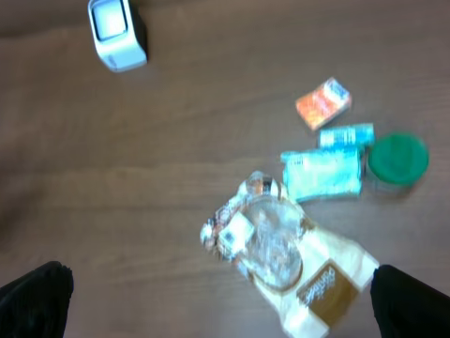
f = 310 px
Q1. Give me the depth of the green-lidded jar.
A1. 0.371 meters

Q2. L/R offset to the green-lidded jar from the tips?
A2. 0.208 meters to the right

